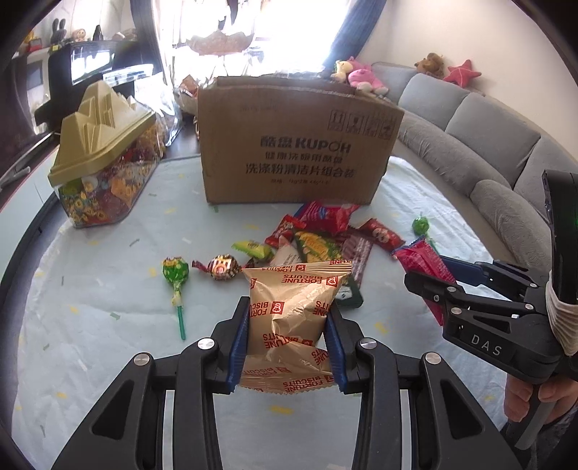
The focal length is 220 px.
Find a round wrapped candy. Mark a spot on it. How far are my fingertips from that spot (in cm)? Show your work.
Where the fingertips would meet: pixel (285, 304), depth ≈ 13.1 cm
Round wrapped candy: pixel (224, 266), depth ≈ 19.3 cm
Ahead = object depth - fingertip depth = 19.3 - 13.1 = 6.2 cm
Right of the fingertips ≈ -5.5 cm
Down from the fingertips ≈ -1.6 cm
Distance = √(ahead² + right² + down²) = √(6.2² + (-5.5)² + (-1.6)²) = 8.4 cm
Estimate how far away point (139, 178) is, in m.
0.28
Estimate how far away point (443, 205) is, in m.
0.35
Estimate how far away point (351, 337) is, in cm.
8.1
